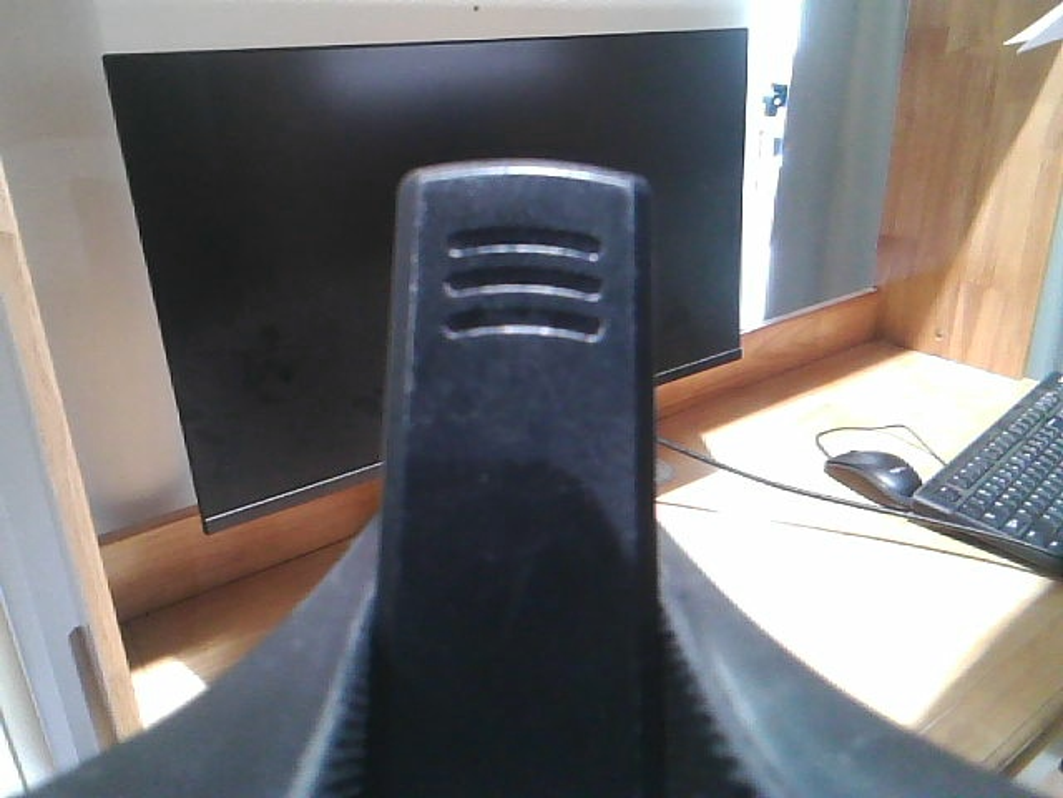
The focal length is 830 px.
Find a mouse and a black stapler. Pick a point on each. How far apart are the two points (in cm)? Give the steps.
Mouse: at (871, 472), depth ≈ 86.1 cm
Black stapler: at (517, 416), depth ≈ 9.9 cm
Offset in the image plane ≈ 39.4 cm
Depth offset = 86.1 − 9.9 = 76.2 cm
Distance = √(offset in the image plane² + depth offset²) = √(39.4² + 76.2²) = 85.8 cm
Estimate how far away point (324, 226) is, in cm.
57.4
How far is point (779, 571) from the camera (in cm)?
74.3
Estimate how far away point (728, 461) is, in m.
0.94
